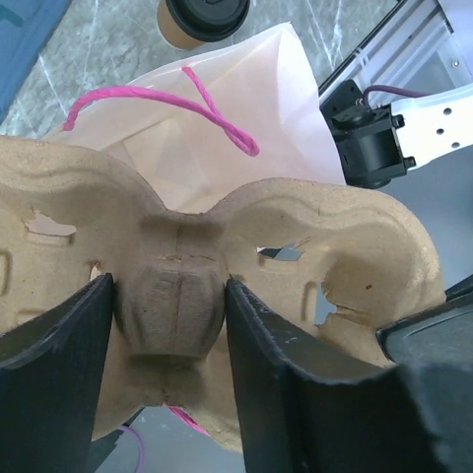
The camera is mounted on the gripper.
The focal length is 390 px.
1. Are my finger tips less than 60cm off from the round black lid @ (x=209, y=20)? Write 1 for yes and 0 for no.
1
